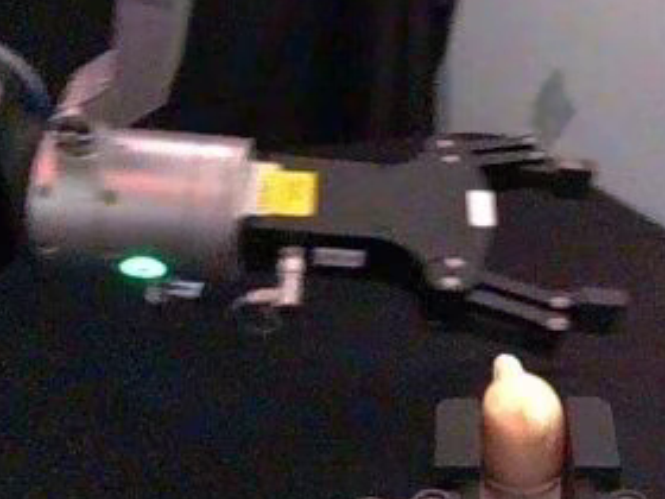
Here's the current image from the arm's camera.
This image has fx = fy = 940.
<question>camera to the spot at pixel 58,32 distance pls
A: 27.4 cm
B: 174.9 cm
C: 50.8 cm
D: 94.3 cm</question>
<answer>D</answer>
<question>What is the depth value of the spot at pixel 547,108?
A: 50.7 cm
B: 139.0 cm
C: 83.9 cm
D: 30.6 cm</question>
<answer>C</answer>
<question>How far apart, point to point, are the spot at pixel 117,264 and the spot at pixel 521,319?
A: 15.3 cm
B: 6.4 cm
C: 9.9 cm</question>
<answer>A</answer>
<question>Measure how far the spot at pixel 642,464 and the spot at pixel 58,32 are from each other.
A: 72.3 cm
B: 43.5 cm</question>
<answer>A</answer>
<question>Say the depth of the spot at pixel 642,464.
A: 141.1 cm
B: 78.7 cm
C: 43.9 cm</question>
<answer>C</answer>
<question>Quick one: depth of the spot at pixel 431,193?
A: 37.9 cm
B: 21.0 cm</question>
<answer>A</answer>
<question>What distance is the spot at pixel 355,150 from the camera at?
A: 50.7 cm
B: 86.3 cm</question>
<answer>B</answer>
